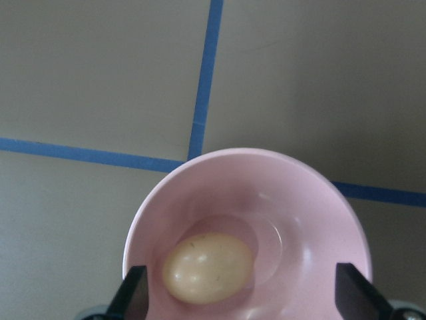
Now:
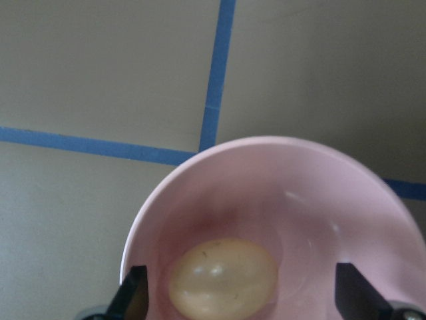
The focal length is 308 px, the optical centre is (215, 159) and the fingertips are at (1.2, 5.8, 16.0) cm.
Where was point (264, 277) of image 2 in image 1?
[241, 263]
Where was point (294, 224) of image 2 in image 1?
[267, 221]
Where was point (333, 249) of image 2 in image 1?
[299, 243]
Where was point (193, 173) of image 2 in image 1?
[182, 178]
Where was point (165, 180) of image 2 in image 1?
[158, 185]
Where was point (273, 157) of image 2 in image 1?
[247, 164]
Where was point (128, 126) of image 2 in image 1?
[126, 139]
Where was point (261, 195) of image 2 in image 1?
[239, 196]
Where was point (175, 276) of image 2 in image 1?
[167, 263]
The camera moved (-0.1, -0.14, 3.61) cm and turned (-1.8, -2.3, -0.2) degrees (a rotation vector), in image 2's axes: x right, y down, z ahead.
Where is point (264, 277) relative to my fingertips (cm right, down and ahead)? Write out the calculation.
Same point in image 1: (241, 263)
Lens distortion: small
Without the rotation = (241, 263) rotated by (1.8, 2.3, 0.2) degrees = (253, 253)
Shift in y = 253 − 277 = -24 px
Pixels from centre = 253 − 159 = 94 px
Depth = (focal length × move down − pixels from centre × move ahead) ÷ shift = (308 × (-0.14) − 94 × 3.61) ÷ (-24) = (-43.12 − 339.34) ÷ (-24) = -382.46 ÷ (-24) = 15.9 cm
Right of the camera = (x − centre x) × depth ÷ focal length = (264 − 215) × 15.9 ÷ 308 = 2.5 cm
Down from the camera = (y − centre y) × depth ÷ focal length = (277 − 159) × 15.9 ÷ 308 = 6.1 cm
From the fingertips = (right, down, depth) − fingertips = (2.5, 6.1, 15.9) − (1.2, 5.8, 16.0) = (1.3, 0.3, -0.1) cm
Is that point where the fingertips would close? yes
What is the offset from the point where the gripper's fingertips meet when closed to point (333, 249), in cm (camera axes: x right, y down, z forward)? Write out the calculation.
Same point in image 1: (299, 243)
Lens distortion: small
Without the rotation = (299, 243) rotated by (1.8, 2.3, 0.2) degrees = (311, 234)
Shift in x = 311 − 333 = -22 px
Pixels from centre = 311 − 215 = 96 px
Depth = (focal length × move right − pixels from centre × move ahead) ÷ shift = (308 × (-0.1) − 96 × 3.61) ÷ (-22) = (-30.8 − 346.56) ÷ (-22) = -377.36 ÷ (-22) = 17.2 cm
Right of the camera = (x − centre x) × depth ÷ focal length = (333 − 215) × 17.2 ÷ 308 = 6.6 cm
Down from the camera = (y − centre y) × depth ÷ focal length = (249 − 159) × 17.2 ÷ 308 = 5.0 cm
From the fingertips = (right, down, depth) − fingertips = (6.6, 5.0, 17.2) − (1.2, 5.8, 16.0) = (5.4, -0.8, 1.2) cm
Is that point where the fingertips would close? no
